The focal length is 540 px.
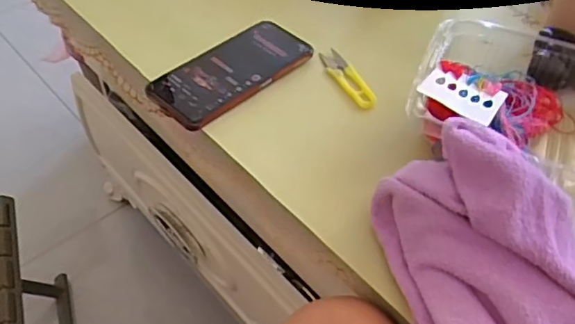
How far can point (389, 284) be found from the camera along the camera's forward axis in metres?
0.39

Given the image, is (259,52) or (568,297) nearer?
(568,297)

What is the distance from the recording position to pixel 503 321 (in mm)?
340

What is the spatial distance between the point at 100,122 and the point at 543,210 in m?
0.65

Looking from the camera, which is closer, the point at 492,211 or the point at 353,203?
the point at 492,211

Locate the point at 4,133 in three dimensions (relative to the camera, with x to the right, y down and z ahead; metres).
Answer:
(-0.792, -0.081, 1.503)

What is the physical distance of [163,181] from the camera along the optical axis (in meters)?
0.74

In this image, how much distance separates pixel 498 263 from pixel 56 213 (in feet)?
3.11

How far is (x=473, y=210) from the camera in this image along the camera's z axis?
1.171ft

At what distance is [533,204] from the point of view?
35.2cm

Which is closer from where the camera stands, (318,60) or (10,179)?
(318,60)

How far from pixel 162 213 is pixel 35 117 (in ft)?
3.29

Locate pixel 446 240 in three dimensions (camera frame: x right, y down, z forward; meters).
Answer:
(0.109, 0.053, 0.366)

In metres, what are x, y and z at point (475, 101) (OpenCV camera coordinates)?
(0.156, -0.050, 0.447)

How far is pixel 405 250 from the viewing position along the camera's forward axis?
38.4cm

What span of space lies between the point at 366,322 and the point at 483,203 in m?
0.11

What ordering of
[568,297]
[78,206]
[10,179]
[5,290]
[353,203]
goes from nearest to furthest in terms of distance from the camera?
[568,297] < [353,203] < [5,290] < [78,206] < [10,179]

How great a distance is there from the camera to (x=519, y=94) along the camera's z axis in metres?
0.48

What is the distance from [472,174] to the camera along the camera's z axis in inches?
14.36

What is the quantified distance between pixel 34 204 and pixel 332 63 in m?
0.80

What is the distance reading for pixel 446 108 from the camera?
44.1cm

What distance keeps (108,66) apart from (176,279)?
609mm

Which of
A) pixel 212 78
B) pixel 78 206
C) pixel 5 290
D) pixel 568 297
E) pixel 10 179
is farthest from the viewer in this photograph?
pixel 10 179
